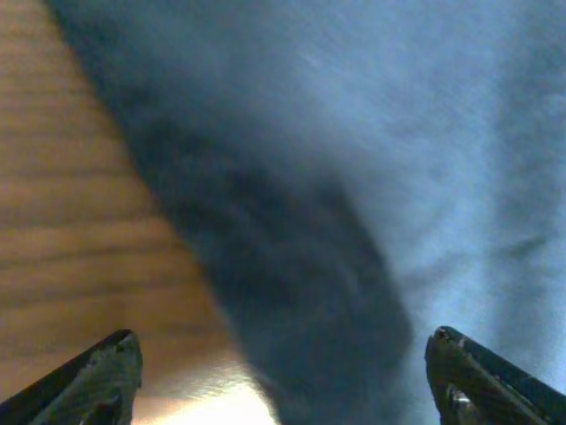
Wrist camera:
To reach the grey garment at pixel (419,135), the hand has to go right.
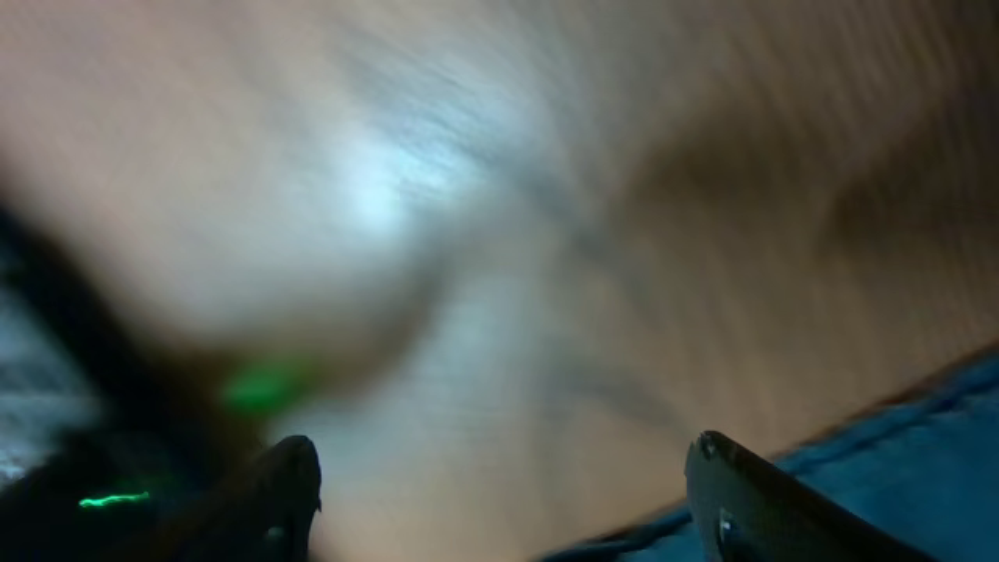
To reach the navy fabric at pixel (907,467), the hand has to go right.
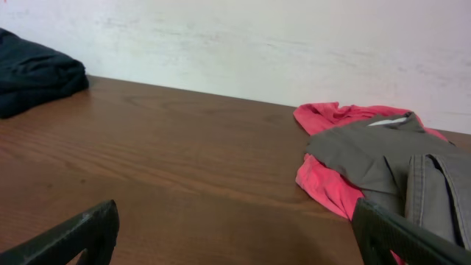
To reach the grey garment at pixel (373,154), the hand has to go right.
